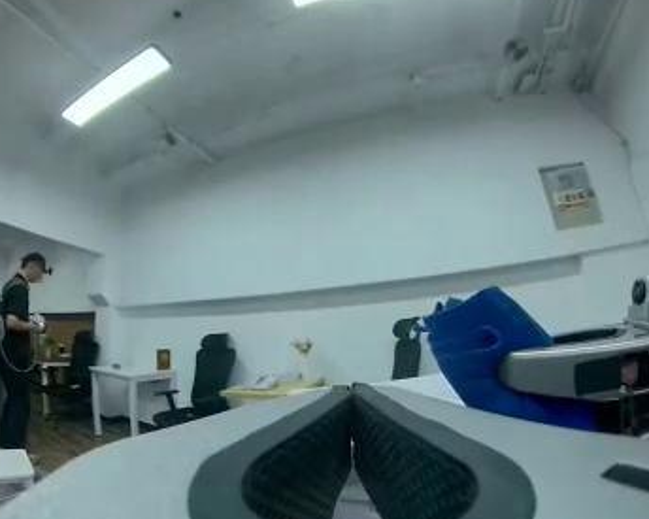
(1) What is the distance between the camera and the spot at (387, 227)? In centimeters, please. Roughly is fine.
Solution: 223
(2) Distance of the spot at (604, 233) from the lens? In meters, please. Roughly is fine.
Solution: 1.64
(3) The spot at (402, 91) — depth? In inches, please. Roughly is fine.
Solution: 86
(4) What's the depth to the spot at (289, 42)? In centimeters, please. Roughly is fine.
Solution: 195
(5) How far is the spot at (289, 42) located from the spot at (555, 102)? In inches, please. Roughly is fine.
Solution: 95
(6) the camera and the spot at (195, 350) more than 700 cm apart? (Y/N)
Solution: N
